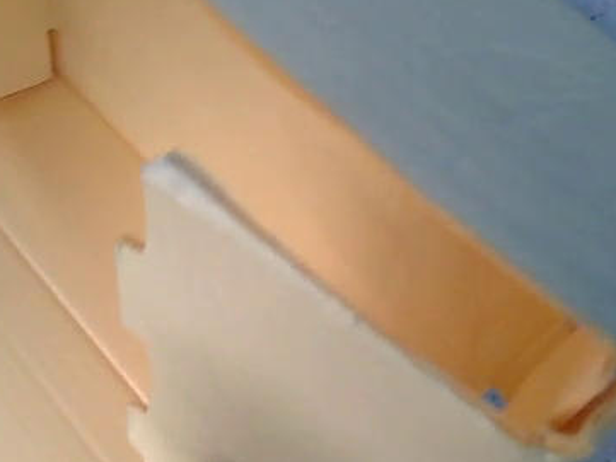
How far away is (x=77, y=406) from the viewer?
0.183m

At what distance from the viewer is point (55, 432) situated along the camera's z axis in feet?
0.591

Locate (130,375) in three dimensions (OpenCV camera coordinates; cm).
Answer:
(-5.0, 4.1, 18.5)

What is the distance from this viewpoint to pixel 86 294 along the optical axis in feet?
0.629

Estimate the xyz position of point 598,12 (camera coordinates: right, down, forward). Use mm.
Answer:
(97, -73, 225)

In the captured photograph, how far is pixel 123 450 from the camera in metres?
0.179

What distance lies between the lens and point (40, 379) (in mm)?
185

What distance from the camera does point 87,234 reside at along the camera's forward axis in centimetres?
19.6

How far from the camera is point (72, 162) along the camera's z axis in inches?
7.89

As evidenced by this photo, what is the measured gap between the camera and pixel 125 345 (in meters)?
0.187

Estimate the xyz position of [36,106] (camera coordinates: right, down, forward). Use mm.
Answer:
(-82, -38, 204)

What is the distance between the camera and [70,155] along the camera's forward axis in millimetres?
201

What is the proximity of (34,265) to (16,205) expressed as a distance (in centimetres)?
1.9

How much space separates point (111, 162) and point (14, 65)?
3.7 centimetres
